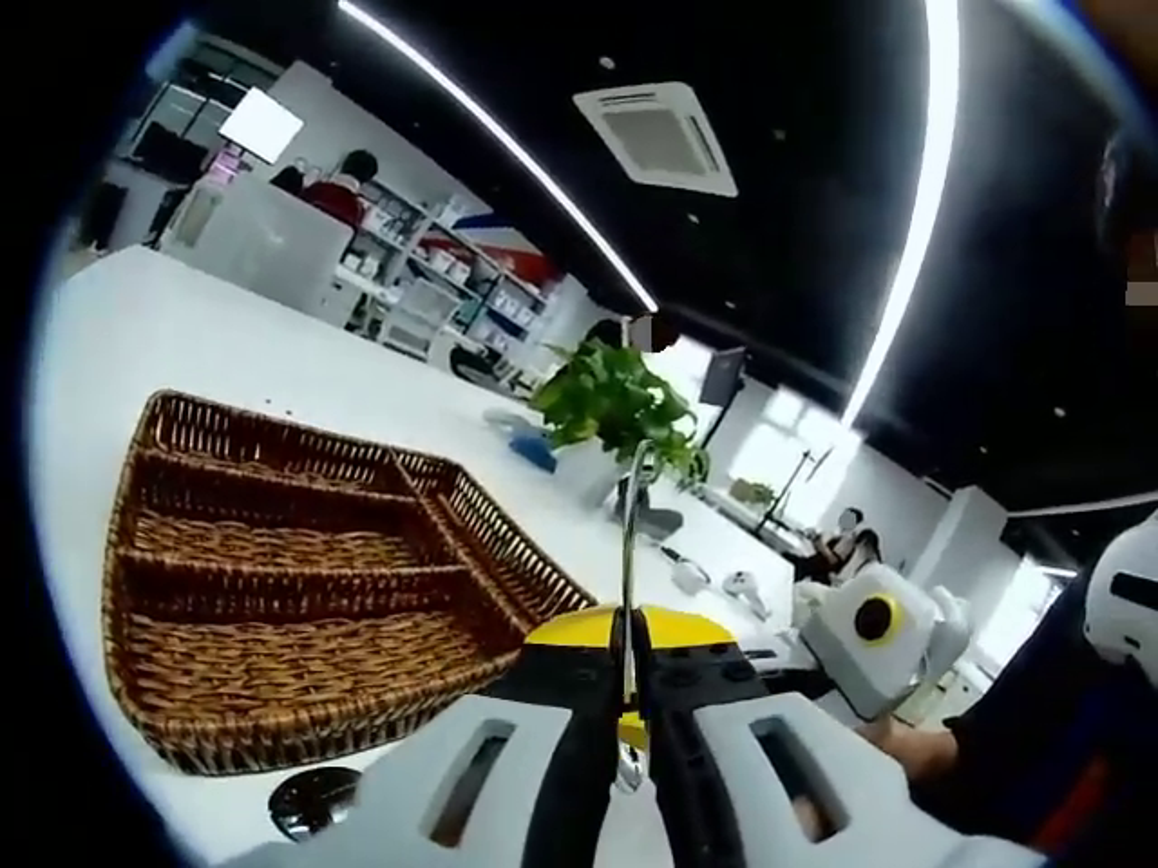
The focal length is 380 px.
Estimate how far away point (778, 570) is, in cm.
130.9
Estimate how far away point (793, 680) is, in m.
0.15
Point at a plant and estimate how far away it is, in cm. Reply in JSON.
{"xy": [605, 396], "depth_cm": 70.4}
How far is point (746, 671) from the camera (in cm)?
7.0
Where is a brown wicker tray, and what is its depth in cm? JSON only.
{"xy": [312, 586], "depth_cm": 15.2}
